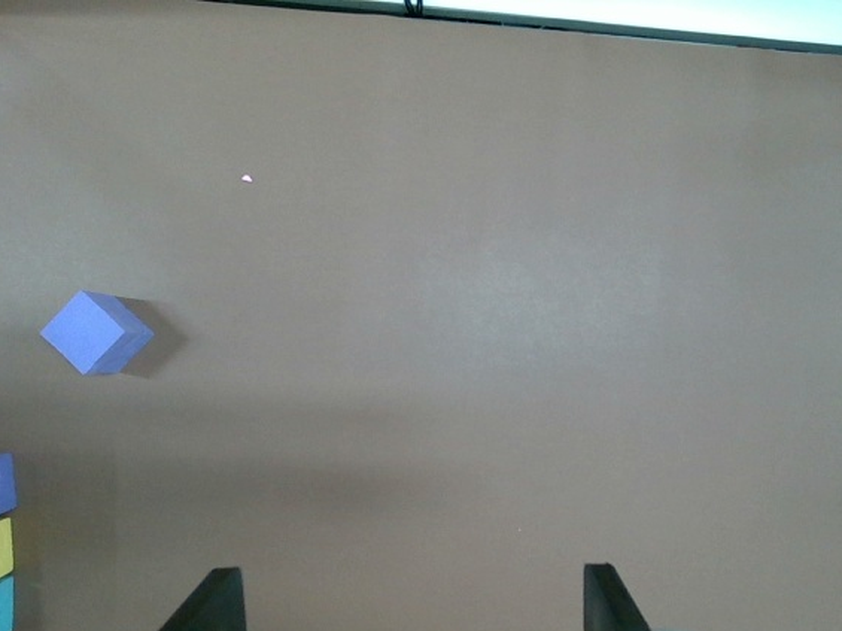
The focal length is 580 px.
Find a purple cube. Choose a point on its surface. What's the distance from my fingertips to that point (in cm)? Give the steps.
Where the fingertips would meet: pixel (415, 570), depth ~ 16.4 cm
Purple cube: pixel (97, 334), depth ~ 55.6 cm
Forward = object depth - fingertip depth = 55.6 - 16.4 = 39.2 cm
Right of the fingertips ~ -33.5 cm
Down from the fingertips ~ -8.4 cm
Straight-line distance = sqrt(forward**2 + right**2 + down**2) = sqrt(39.2**2 + (-33.5)**2 + (-8.4)**2) = 52.2 cm
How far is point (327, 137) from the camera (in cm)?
61.7
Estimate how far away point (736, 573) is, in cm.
64.9
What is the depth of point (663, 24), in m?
0.609
